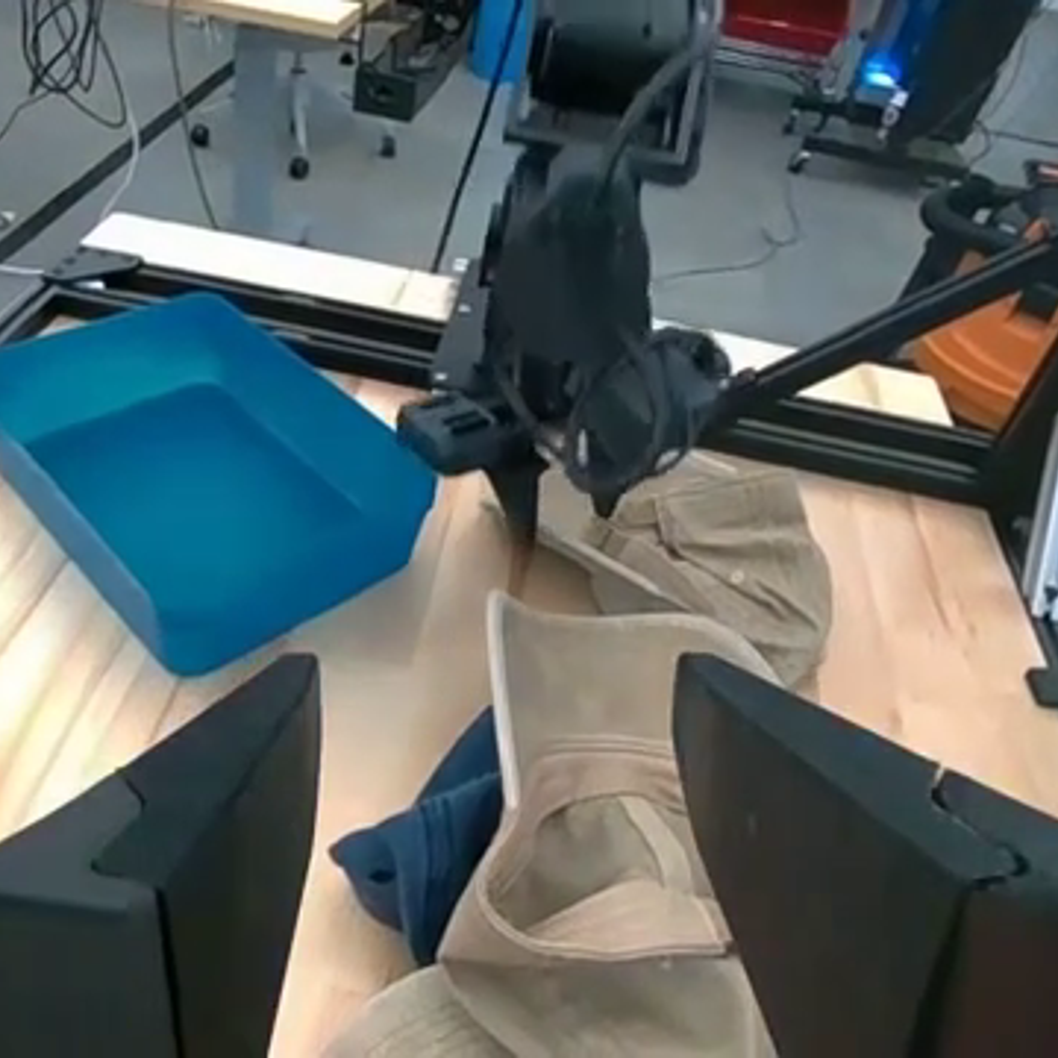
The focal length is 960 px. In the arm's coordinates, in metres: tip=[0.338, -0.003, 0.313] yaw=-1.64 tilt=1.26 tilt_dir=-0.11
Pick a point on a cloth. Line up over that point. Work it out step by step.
Cloth: pixel (589, 968)
Going straight down, the gripper lands: below the picture
Gap right in the picture ~ 0.079 m
Gap up in the picture ~ 0.092 m
Picture right, in the arm's axes = (cos(yaw), sin(yaw)) = (cos(-1.64), sin(-1.64)) = (-0.069, -0.998)
Picture up, in the arm's axes = (-sin(yaw), cos(yaw)) = (0.998, -0.069)
Move = gap right * picture right + gap up * picture up = 0.079 * (-0.069, -0.998) + 0.092 * (0.998, -0.069) = (0.086, -0.085) m
Goal = tip + move = (0.338, -0.003) + (0.086, -0.085) = (0.424, -0.088) m
Distance to move = sqrt(0.086**2 + (-0.085)**2) = 0.121 m
Lined up already (within 0.02 m)? 0.121 >= 0.02, so no
